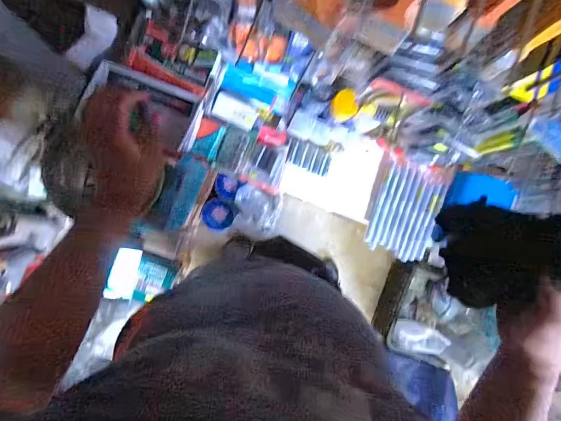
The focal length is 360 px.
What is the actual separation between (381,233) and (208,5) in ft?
2.526

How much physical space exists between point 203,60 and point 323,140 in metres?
0.372

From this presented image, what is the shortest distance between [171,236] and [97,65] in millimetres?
457

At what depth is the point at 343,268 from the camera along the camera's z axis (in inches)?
58.39

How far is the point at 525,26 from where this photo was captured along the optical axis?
479 millimetres

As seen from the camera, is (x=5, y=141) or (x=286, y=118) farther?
(x=286, y=118)

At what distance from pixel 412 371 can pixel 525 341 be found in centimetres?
112.0

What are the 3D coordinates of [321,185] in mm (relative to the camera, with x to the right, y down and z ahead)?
(165, -98, 1448)

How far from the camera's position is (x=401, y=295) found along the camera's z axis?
1.351 meters

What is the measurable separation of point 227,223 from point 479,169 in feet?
2.666

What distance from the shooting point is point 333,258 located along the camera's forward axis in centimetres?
148.1

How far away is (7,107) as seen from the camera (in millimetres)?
771

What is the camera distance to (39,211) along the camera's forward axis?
33.69 inches

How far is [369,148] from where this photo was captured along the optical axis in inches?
53.34

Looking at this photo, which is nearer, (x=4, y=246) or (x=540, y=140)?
(x=540, y=140)

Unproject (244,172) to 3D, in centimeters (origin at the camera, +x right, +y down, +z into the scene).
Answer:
(-10.0, -10.6, 102.4)

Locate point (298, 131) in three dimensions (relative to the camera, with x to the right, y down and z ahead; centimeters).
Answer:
(5.2, -22.1, 101.6)

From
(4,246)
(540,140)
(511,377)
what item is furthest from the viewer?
(4,246)

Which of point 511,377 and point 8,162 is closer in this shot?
point 511,377

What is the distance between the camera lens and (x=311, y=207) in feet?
4.830

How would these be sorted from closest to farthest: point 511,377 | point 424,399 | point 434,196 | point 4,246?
1. point 511,377
2. point 4,246
3. point 434,196
4. point 424,399

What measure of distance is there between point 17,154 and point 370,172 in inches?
42.63

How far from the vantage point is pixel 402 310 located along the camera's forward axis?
1.347 meters
